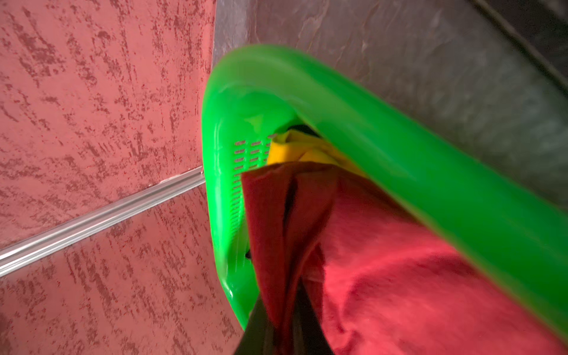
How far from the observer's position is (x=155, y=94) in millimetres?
315

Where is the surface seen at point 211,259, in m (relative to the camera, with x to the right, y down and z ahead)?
(-0.180, 0.206, 0.517)

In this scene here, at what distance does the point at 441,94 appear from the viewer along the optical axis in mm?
107

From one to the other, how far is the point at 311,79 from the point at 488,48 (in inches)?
3.61

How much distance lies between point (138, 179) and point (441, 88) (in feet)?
1.784

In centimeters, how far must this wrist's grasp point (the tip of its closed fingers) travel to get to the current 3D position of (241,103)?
9.0

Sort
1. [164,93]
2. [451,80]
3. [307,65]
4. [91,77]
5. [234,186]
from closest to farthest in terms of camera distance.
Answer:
1. [307,65]
2. [451,80]
3. [234,186]
4. [91,77]
5. [164,93]

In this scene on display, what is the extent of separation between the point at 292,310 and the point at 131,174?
0.490 meters

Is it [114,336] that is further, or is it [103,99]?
[114,336]

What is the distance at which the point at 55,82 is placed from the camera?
0.740 ft

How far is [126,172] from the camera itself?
1.368 ft

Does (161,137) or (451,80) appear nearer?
(451,80)

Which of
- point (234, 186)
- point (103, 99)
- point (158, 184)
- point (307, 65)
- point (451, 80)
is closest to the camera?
point (307, 65)

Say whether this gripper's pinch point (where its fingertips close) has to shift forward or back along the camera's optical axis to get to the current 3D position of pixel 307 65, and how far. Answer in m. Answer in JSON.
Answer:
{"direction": "back", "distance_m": 0.031}

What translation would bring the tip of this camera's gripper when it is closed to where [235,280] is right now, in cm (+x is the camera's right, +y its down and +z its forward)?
(-7.6, 11.3, 23.4)

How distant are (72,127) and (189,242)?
1.092 ft

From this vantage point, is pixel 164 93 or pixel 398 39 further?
pixel 164 93

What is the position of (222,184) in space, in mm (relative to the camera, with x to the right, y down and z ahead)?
(-46, 8, 158)

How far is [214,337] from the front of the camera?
0.446 m

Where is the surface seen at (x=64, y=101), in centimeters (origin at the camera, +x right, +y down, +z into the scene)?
(-26.7, -8.4, 24.5)

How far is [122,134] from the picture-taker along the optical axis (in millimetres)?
336

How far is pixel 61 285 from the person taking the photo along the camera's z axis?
398 mm

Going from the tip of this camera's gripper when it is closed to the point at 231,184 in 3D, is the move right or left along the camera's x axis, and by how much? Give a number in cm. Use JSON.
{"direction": "left", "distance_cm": 4.1}

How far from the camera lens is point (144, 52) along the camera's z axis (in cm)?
25.8

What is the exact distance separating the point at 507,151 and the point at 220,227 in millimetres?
211

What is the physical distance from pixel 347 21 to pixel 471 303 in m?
0.162

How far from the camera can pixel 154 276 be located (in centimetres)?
45.8
